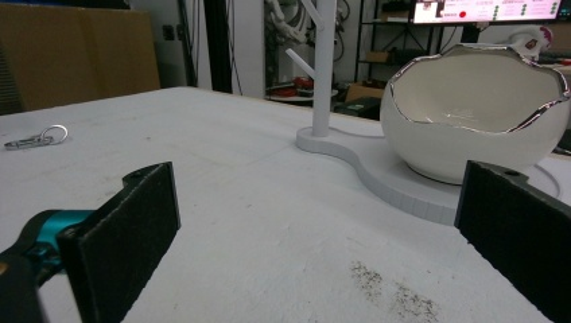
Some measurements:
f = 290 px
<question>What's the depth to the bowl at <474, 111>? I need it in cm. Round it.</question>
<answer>About 27 cm from the camera.</answer>
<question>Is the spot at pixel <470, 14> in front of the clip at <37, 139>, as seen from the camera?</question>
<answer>No.</answer>
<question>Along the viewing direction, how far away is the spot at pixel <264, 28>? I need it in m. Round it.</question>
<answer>Depth: 2.74 m.</answer>
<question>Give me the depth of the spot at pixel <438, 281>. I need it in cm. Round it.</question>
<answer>Estimated at 17 cm.</answer>
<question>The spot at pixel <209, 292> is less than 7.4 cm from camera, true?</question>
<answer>No.</answer>
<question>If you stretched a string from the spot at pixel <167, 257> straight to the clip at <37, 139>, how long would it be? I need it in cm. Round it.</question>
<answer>Roughly 33 cm in a straight line.</answer>
